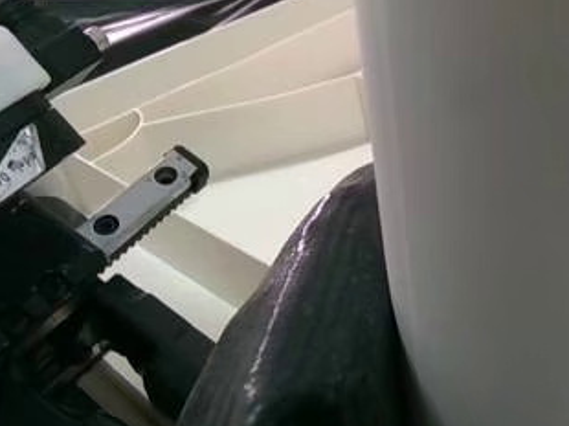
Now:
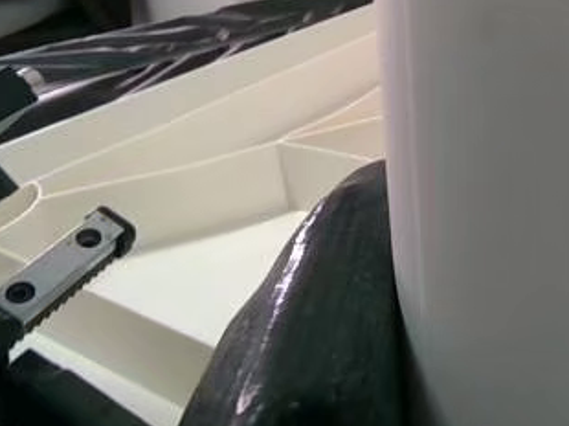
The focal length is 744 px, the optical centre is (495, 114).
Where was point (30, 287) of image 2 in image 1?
[115, 220]
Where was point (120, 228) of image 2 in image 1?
[194, 167]
